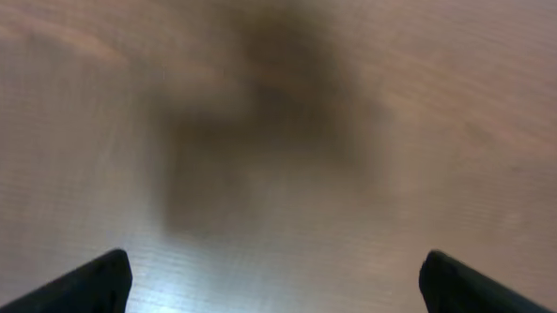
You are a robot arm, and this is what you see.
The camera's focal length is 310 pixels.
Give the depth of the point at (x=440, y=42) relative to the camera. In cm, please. Somewhere near 23.9 centimeters.
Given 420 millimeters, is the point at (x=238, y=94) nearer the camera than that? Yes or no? yes
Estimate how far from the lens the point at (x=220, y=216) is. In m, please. It's roughly 0.191 meters from the lens.
